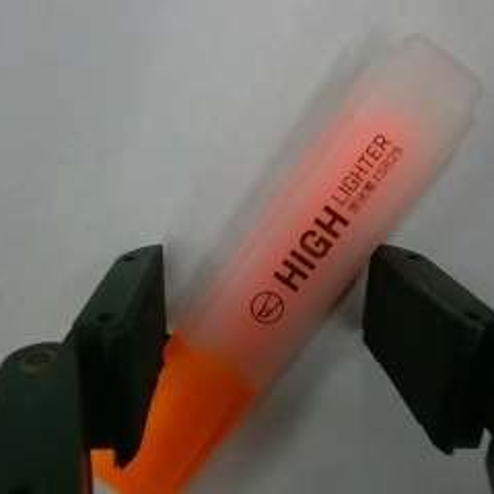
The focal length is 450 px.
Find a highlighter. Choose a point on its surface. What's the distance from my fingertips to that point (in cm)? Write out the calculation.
Where the fingertips would meet: at (271, 273), depth ~ 11.2 cm
Highlighter: at (377, 155), depth ~ 9.1 cm
Ahead = object depth - fingertip depth = 9.1 - 11.2 = -2.1 cm
Right of the fingertips ~ 2.0 cm
Down from the fingertips ~ -2.5 cm
Distance = sqrt(ahead**2 + right**2 + down**2) = sqrt((-2.1)**2 + 2.0**2 + (-2.5)**2) = 3.8 cm
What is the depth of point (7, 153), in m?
0.106
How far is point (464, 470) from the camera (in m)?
0.106
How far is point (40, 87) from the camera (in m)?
0.105
